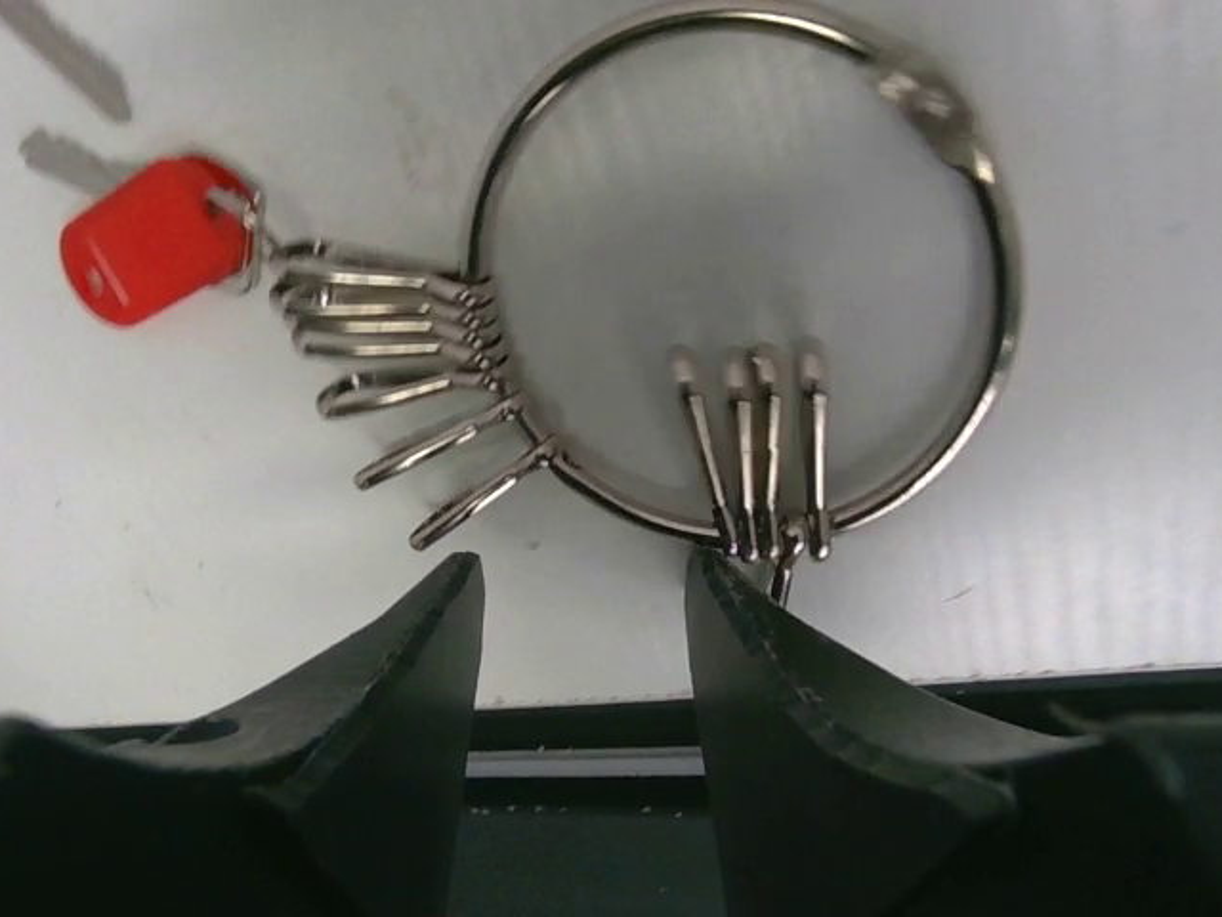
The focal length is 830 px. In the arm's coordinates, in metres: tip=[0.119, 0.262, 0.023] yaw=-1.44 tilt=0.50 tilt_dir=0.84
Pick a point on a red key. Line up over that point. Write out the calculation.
Red key: pixel (153, 243)
Spot straight below the gripper: (599, 540)
Offset right in the image ≈ -0.082 m
Offset up in the image ≈ 0.051 m
Image right, in the arm's axes = (cos(yaw), sin(yaw)) = (cos(-1.44), sin(-1.44)) = (0.130, -0.991)
Image up, in the arm's axes = (-sin(yaw), cos(yaw)) = (0.991, 0.130)
Move = offset right · image right + offset up · image up = -0.082 · (0.130, -0.991) + 0.051 · (0.991, 0.130) = (0.040, 0.088) m
Target = tip + move = (0.119, 0.262) + (0.040, 0.088) = (0.159, 0.350) m
Distance to move = √(0.040² + 0.088²) = 0.097 m
Lined up to begin with (within 0.02 m)? 0.097 ≥ 0.02, so no
